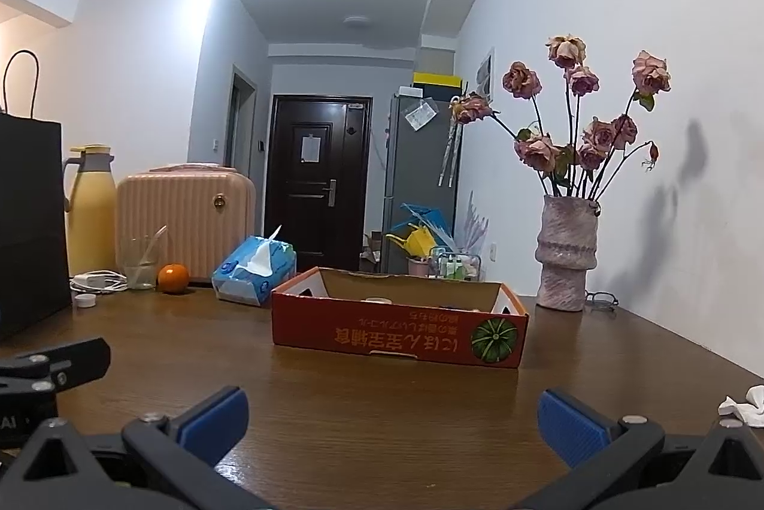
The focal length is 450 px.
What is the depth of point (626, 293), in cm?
97.8
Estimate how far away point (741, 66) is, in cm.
53.0
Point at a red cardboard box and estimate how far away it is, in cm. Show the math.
Pixel: (458, 322)
Edge pixels: (272, 305), (526, 327)
Apparent size = √((526 - 272)² + (327 - 305)²) = 255 px
Actual size ≈ 32.0 cm
Depth = focal length × actual size / apparent size = 450 × 32.0 / 255 = 56.5 cm
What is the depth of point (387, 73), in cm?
479.0
